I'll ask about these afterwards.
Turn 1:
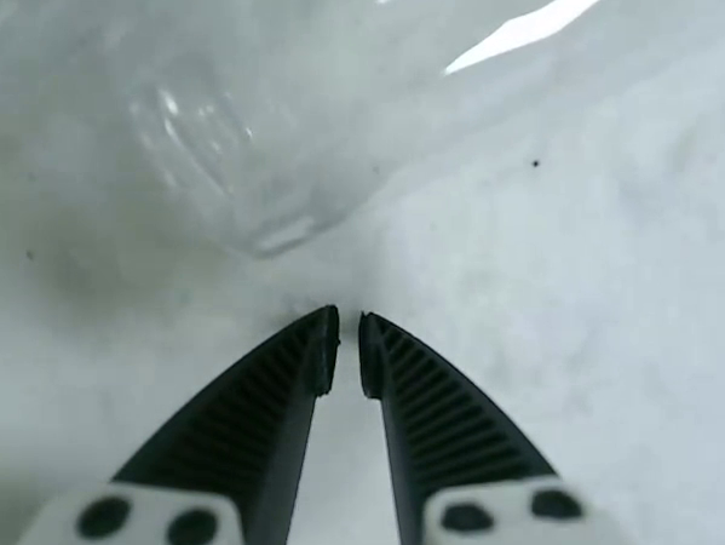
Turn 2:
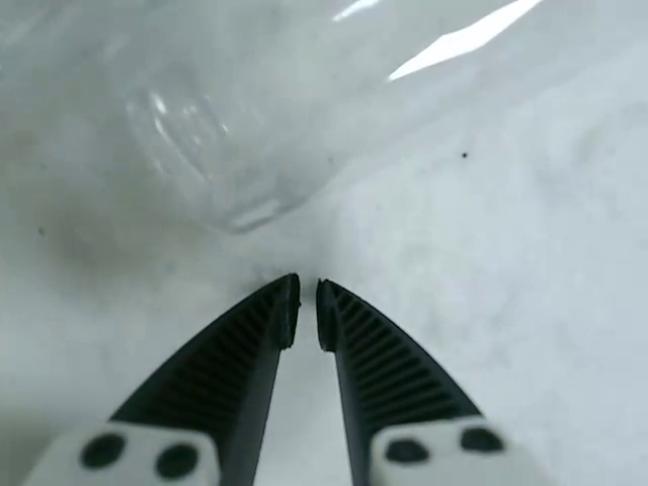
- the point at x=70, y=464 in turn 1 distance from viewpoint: 16 centimeters
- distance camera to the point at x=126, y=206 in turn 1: 13 centimeters
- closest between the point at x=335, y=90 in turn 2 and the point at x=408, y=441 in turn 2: the point at x=408, y=441 in turn 2
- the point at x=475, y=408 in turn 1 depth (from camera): 10 centimeters
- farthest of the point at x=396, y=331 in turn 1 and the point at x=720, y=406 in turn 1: the point at x=720, y=406 in turn 1
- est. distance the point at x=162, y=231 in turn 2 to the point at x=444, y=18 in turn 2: 9 centimeters
